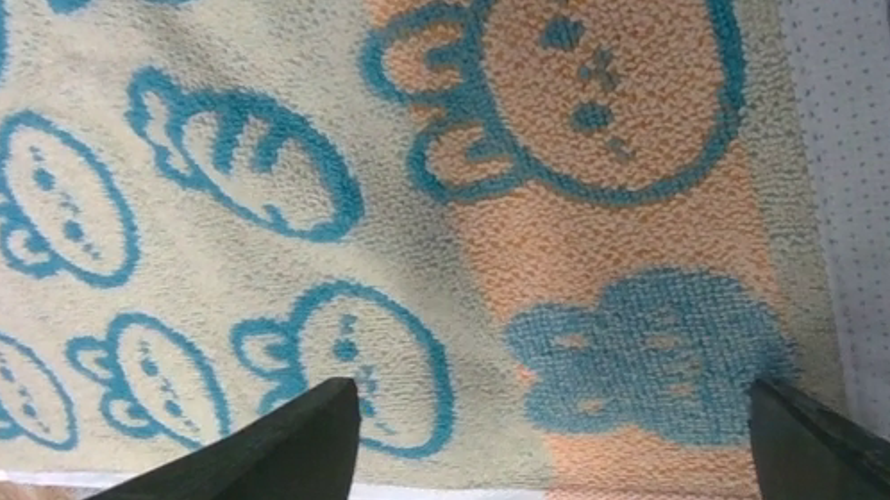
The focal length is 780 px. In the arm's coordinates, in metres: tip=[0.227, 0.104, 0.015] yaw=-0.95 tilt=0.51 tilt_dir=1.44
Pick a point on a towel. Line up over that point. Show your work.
Towel: at (428, 131)
Going straight down, the gripper lands at: (585, 346)
Offset right in the image ≈ -0.034 m
Offset up in the image ≈ 0.042 m
Image right, in the arm's axes = (cos(yaw), sin(yaw)) = (cos(-0.95), sin(-0.95)) = (0.582, -0.813)
Image up, in the arm's axes = (-sin(yaw), cos(yaw)) = (0.813, 0.582)
Move = offset right * image right + offset up * image up = -0.034 * (0.582, -0.813) + 0.042 * (0.813, 0.582) = (0.014, 0.052) m
Target = tip + move = (0.227, 0.104) + (0.014, 0.052) = (0.241, 0.156) m
Length of the move = sqrt(0.014^2 + 0.052^2) = 0.054 m
Lined up to begin with (within 0.02 m)? 0.054 >= 0.02, so no
